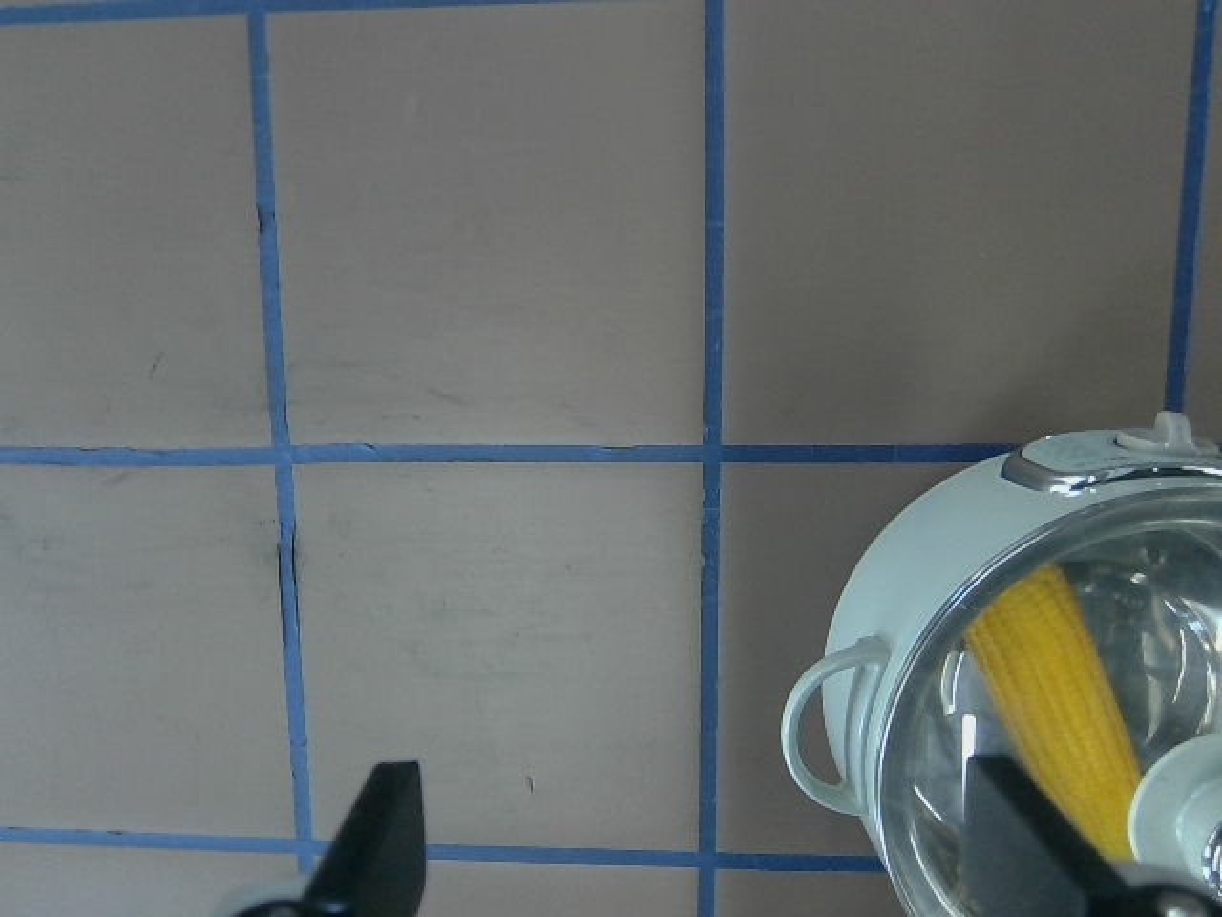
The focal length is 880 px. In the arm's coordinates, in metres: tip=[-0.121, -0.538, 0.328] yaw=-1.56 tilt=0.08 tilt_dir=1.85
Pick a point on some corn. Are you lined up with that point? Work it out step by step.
Corn: pixel (1028, 640)
Spot straight below the gripper: (683, 492)
Gap right in the image ≈ 0.149 m
Gap up in the image ≈ -0.051 m
Image right, in the arm's axes = (cos(yaw), sin(yaw)) = (cos(-1.56), sin(-1.56)) = (0.011, -1.000)
Image up, in the arm's axes = (-sin(yaw), cos(yaw)) = (1.000, 0.011)
Move = gap right × image right + gap up × image up = 0.149 × (0.011, -1.000) + (-0.051) × (1.000, 0.011) = (-0.049, -0.150) m
Target = tip + move = (-0.121, -0.538) + (-0.049, -0.150) = (-0.170, -0.688) m
Distance to move = √((-0.049)² + (-0.150)²) = 0.158 m
Lined up (within 0.02 m)? 0.158 ≥ 0.02, so no
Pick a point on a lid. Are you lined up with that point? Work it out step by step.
Lid: pixel (1072, 663)
Spot straight below the gripper: (683, 492)
Gap right in the image ≈ 0.169 m
Gap up in the image ≈ -0.061 m
Image right, in the arm's axes = (cos(yaw), sin(yaw)) = (cos(-1.56), sin(-1.56)) = (0.011, -1.000)
Image up, in the arm's axes = (-sin(yaw), cos(yaw)) = (1.000, 0.011)
Move = gap right × image right + gap up × image up = 0.169 × (0.011, -1.000) + (-0.061) × (1.000, 0.011) = (-0.059, -0.170) m
Target = tip + move = (-0.121, -0.538) + (-0.059, -0.170) = (-0.180, -0.708) m
Distance to move = √((-0.059)² + (-0.170)²) = 0.180 m
Lined up (within 0.02 m)? 0.180 ≥ 0.02, so no
